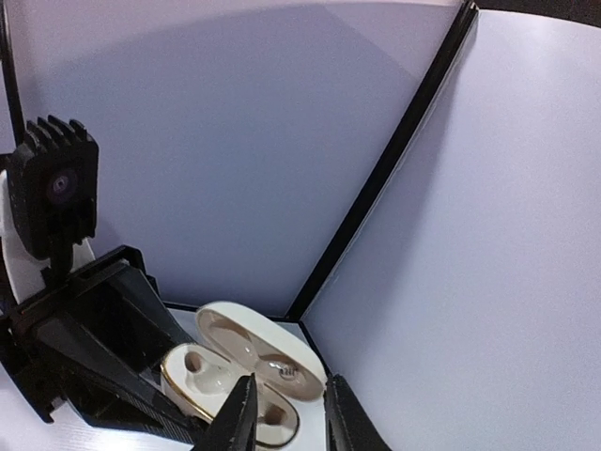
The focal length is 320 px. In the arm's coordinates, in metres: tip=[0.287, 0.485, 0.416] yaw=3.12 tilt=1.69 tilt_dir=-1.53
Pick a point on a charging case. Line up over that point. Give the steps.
Charging case: at (247, 343)
Where the gripper would land: (276, 408)
Error right in the image ≈ -0.017 m
Error up in the image ≈ 0.015 m
Image right, in the arm's axes = (cos(yaw), sin(yaw)) = (cos(3.12), sin(3.12)) = (-1.000, 0.022)
Image up, in the arm's axes = (-sin(yaw), cos(yaw)) = (-0.022, -1.000)
Move = error right × image right + error up × image up = -0.017 × (-1.000, 0.022) + 0.015 × (-0.022, -1.000) = (0.017, -0.015) m
New position = tip + move = (0.287, 0.485) + (0.017, -0.015) = (0.304, 0.470) m
Distance to move = √(0.017² + (-0.015)²) = 0.023 m
Lined up already (within 0.02 m)? 0.023 ≥ 0.02, so no
